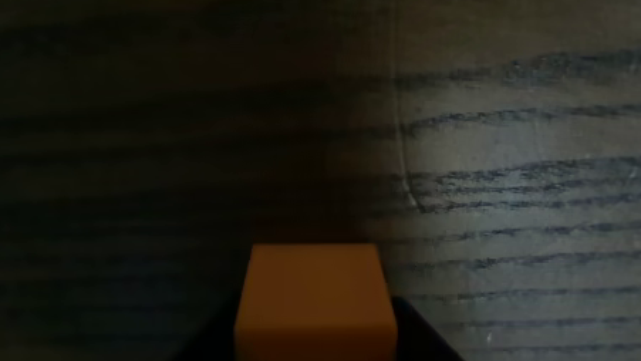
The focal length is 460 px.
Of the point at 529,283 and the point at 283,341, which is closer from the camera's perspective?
the point at 283,341

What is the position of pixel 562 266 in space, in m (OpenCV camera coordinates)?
(0.052, 0.019, 0.102)

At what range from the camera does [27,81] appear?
8.4 centimetres

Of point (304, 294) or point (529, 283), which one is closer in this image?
point (304, 294)

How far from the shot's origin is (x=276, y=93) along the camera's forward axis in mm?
86

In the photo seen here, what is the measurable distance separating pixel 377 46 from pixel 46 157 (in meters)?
0.07

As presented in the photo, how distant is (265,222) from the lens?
0.314 ft

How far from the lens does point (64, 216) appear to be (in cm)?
9.4

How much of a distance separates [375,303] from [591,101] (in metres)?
0.06

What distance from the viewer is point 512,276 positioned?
10.2cm

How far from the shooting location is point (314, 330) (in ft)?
0.24

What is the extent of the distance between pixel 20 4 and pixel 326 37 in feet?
0.18

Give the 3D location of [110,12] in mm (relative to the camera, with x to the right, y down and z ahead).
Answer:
(-38, -30, 80)

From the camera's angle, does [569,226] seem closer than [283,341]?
No

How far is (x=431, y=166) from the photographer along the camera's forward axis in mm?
92

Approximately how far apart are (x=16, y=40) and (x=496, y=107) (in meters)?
0.09

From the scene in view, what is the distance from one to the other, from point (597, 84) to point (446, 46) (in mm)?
30

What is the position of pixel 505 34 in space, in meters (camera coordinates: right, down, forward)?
(0.034, -0.027, 0.083)

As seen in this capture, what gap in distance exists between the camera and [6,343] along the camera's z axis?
105 millimetres

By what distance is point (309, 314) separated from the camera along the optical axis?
76 millimetres

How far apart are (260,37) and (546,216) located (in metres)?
0.07
